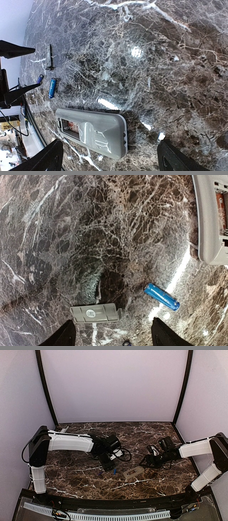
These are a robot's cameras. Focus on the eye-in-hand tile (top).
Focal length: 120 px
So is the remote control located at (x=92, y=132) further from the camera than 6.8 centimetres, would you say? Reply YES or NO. YES
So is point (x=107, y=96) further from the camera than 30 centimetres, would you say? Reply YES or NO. NO
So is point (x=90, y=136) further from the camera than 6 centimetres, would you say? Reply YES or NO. YES
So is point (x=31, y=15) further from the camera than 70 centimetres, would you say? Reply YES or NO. NO
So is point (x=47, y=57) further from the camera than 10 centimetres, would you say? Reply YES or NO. YES
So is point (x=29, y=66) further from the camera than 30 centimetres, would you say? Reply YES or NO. YES
